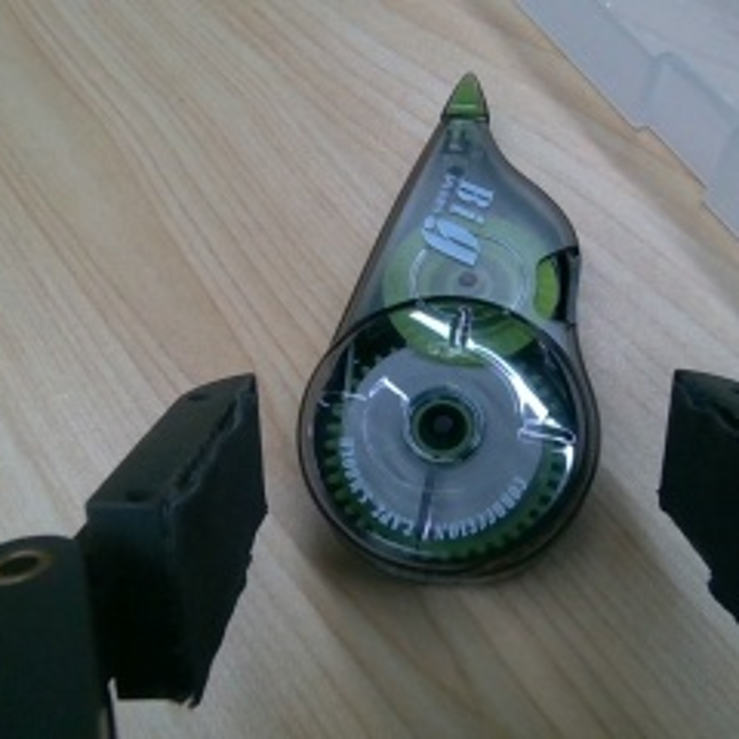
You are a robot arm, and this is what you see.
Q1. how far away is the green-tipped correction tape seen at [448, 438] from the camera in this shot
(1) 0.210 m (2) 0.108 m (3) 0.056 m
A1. (2)

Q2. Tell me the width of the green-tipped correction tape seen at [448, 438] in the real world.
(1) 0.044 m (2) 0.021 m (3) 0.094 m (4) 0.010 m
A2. (1)

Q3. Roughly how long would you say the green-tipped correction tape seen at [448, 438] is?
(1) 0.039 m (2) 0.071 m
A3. (2)

